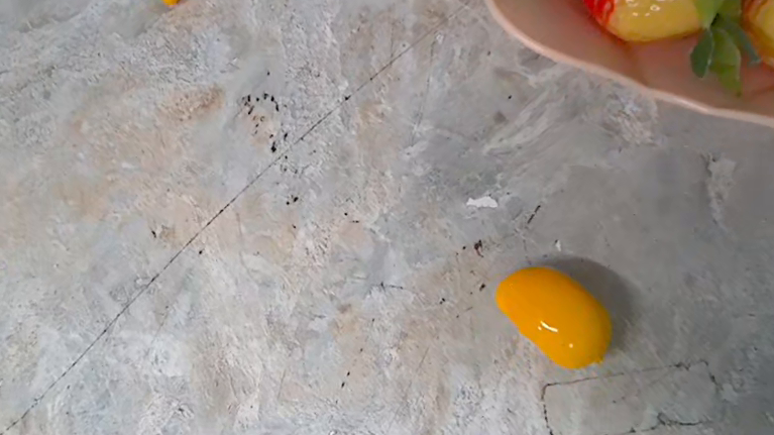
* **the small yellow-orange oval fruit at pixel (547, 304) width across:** 23 mm
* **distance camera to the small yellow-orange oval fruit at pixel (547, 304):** 227 mm
